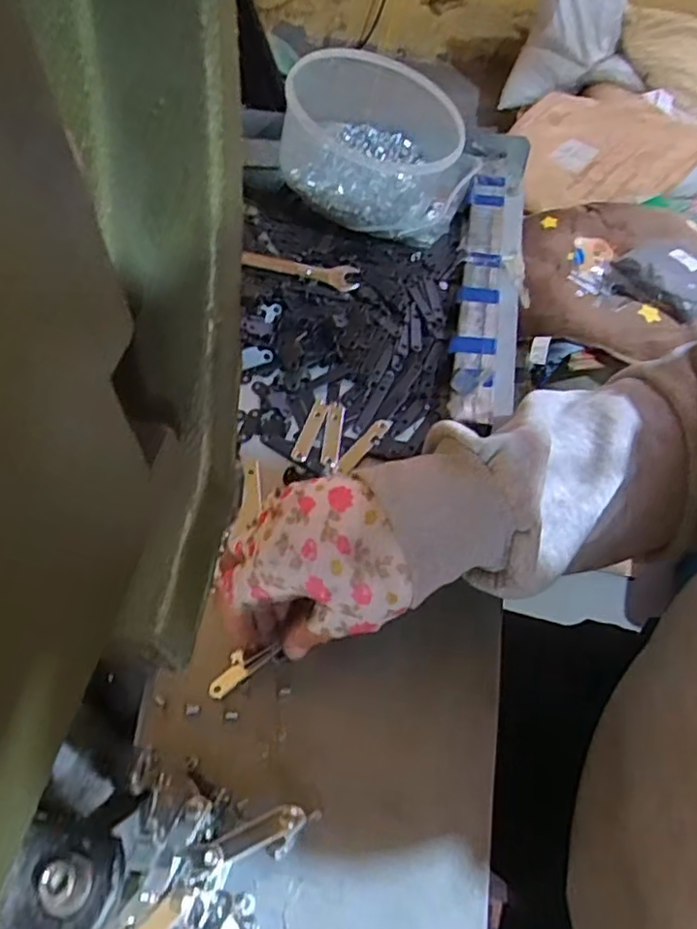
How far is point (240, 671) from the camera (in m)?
0.353
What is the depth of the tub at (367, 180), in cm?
57.3
